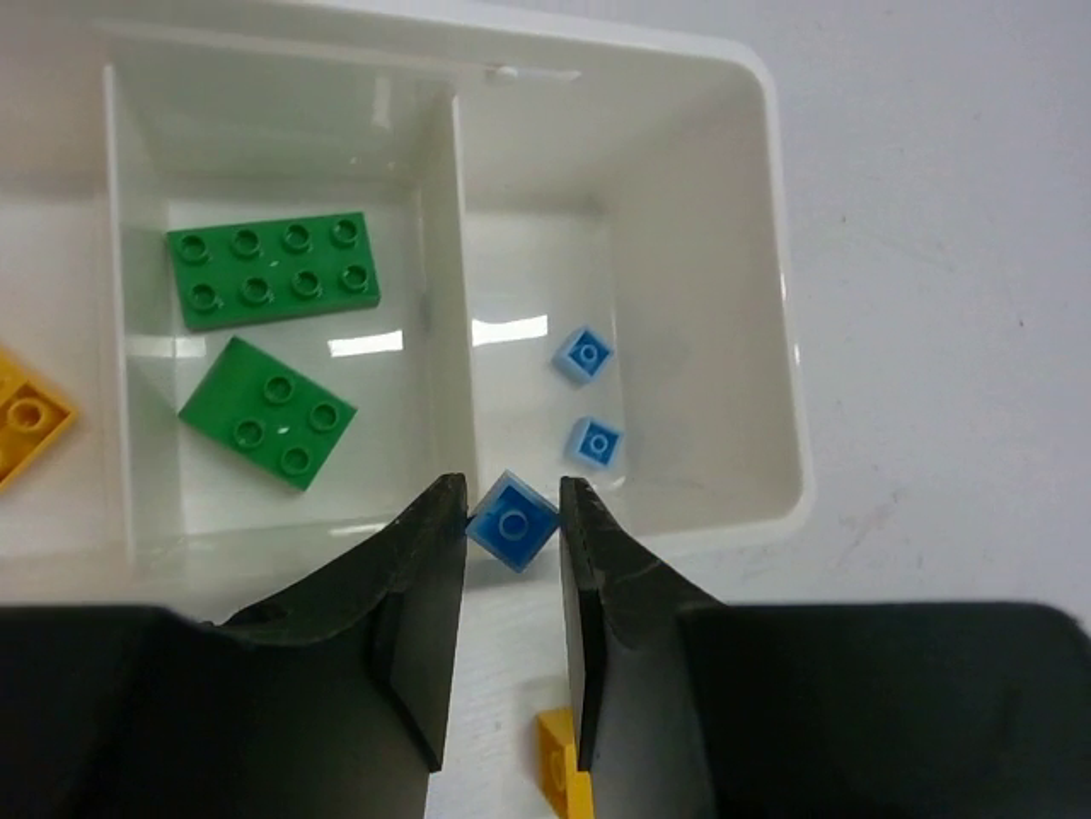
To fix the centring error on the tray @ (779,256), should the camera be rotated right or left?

Right

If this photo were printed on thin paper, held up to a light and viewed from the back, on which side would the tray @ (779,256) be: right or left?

Left

